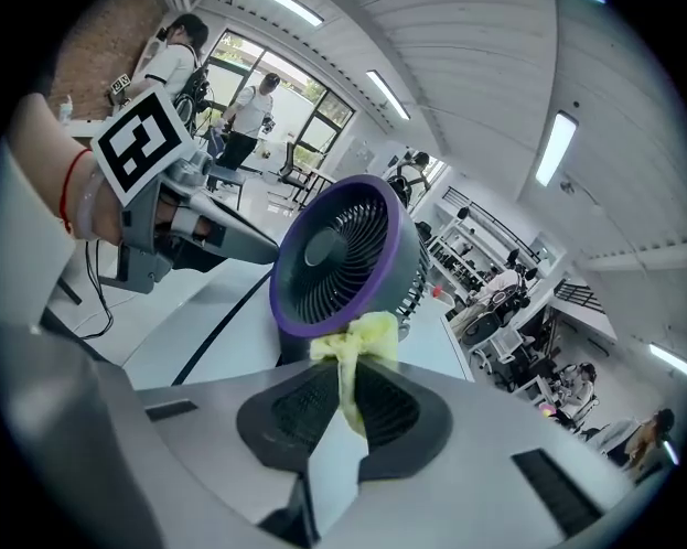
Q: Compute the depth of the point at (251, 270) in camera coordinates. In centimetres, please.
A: 25
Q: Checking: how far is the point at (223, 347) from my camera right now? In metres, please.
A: 0.15
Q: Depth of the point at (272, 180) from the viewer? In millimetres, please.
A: 3274
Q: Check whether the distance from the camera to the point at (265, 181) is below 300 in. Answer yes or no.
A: yes
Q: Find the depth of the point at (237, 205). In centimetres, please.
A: 193
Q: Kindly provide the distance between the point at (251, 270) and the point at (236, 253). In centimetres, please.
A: 12
